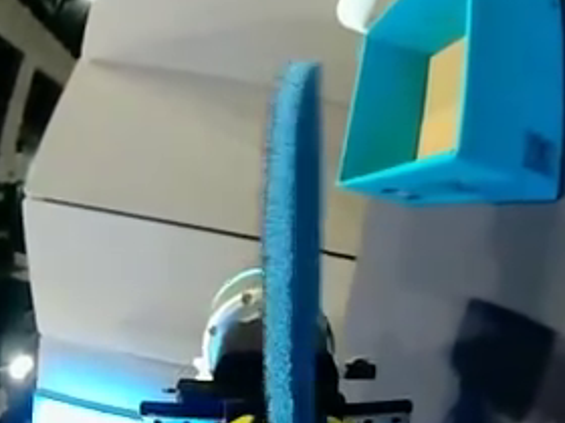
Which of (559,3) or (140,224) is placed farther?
(140,224)

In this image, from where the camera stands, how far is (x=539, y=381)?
0.344m

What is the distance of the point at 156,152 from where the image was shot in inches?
67.21

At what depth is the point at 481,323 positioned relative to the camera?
1.534 ft

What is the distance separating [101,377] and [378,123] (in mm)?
1840

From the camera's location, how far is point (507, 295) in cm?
43.3

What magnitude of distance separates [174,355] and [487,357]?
5.802 feet

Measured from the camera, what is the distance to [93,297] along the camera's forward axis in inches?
69.10

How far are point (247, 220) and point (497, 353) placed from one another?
133.1 centimetres

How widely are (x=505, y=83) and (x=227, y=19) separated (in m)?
1.663

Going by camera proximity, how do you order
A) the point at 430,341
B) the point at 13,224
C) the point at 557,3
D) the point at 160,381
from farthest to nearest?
the point at 13,224 > the point at 160,381 > the point at 430,341 > the point at 557,3

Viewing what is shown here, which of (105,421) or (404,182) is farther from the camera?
(105,421)

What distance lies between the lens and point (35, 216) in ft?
5.082

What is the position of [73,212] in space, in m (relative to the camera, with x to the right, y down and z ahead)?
(-0.831, -0.015, 1.553)

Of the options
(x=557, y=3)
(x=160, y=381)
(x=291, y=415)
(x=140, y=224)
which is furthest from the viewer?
(x=160, y=381)

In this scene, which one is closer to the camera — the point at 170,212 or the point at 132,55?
the point at 170,212

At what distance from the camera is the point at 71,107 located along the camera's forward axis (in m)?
1.685

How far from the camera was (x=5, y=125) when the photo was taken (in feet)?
14.364

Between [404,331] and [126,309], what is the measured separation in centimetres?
147.7

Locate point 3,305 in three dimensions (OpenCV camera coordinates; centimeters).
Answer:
(-376.3, 113.6, 471.0)

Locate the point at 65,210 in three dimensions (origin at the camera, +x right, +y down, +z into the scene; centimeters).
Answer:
(-86.4, -2.4, 154.4)

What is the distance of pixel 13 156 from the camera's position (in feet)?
15.286

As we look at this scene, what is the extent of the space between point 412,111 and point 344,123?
1.208 m
